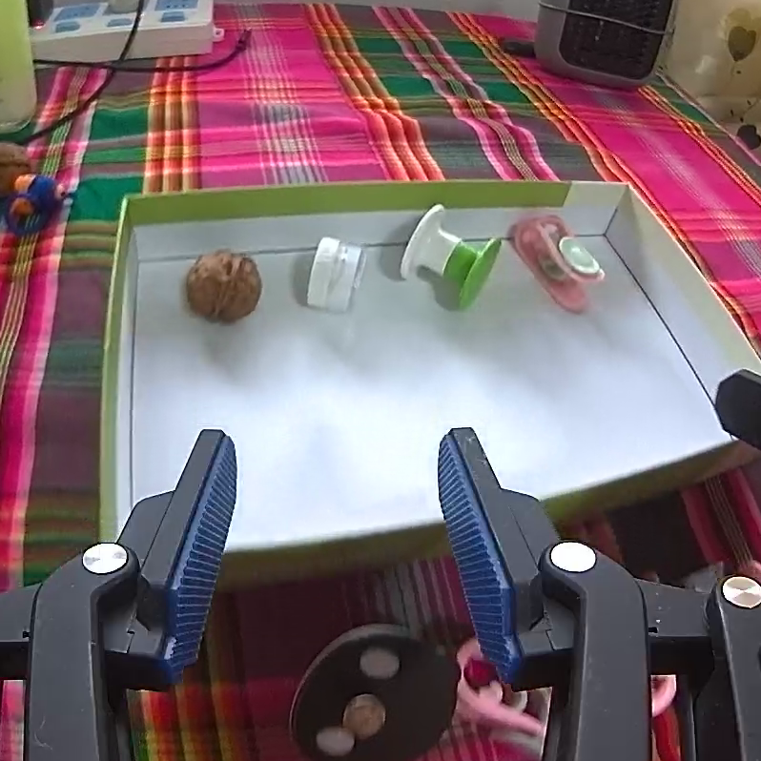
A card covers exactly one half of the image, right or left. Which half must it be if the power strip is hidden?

left

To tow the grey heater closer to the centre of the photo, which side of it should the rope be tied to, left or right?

left

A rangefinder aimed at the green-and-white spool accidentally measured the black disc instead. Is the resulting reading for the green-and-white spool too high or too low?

too low

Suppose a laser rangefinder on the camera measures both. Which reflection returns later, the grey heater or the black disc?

the grey heater

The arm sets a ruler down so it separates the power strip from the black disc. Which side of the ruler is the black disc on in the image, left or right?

right

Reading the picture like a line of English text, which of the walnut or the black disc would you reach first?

the walnut

